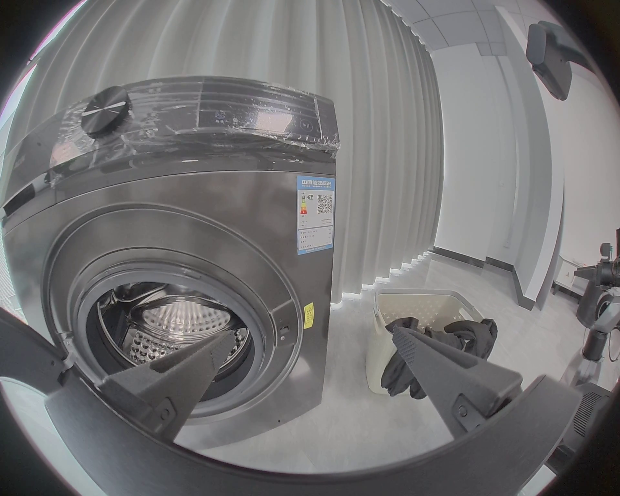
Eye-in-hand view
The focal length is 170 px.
the drum seen at column 181, row 323 depth (cm): 42
the point at column 422, row 305-to-point at column 357, row 98 depth gap (cm): 13
distant one of the point at column 406, row 214, the point at column 304, row 127: point at column 406, row 214
the point at column 390, row 189 distance from viewpoint (cm): 110
the point at column 231, row 287 range from camera (cm): 21
measured depth of the point at column 242, row 212 (cm): 18
straight-line distance the point at column 390, row 189 to the drum seen at column 181, row 323 (cm): 137
